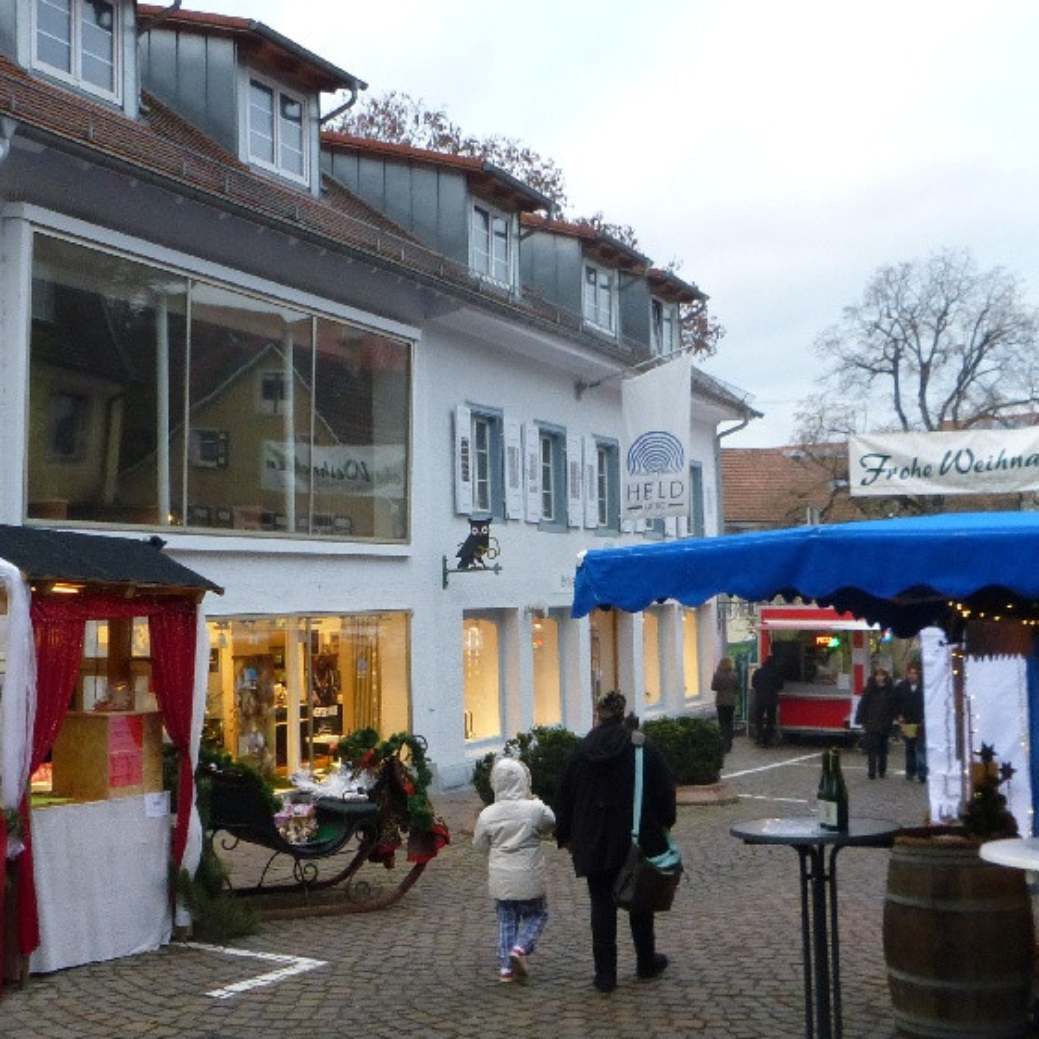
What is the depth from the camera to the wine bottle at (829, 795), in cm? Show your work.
Opposite edges: (831, 746), (831, 830)
Real size across the view ≈ 36.2 cm
Size in pixels = 830 - 746 = 84 px
Focal length ≈ 1410 px
Depth = focal length × real size / size in pixels = 1410 × 36.2 / 84 = 607.6 cm
